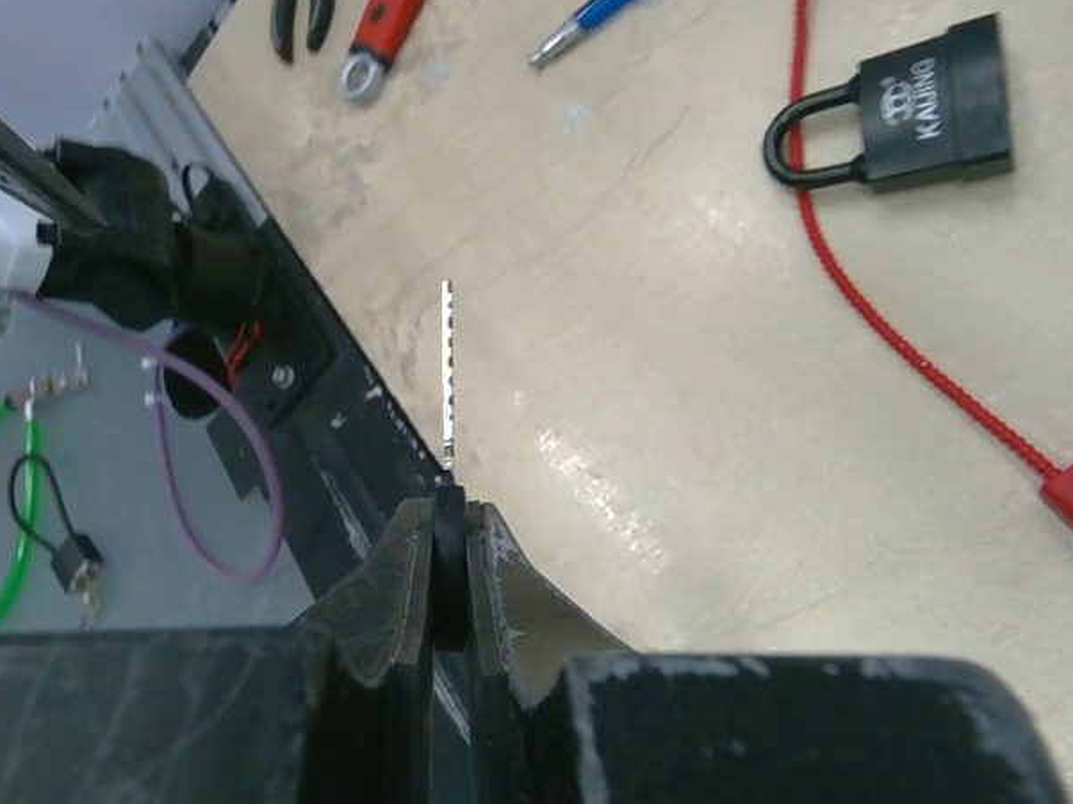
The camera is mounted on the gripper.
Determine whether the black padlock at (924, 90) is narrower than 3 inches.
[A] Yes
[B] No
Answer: [A] Yes
